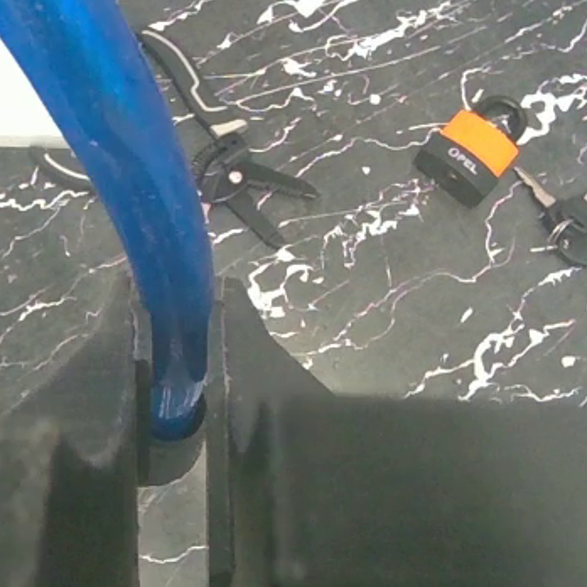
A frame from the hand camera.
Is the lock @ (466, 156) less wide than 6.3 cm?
yes

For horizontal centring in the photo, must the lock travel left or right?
left

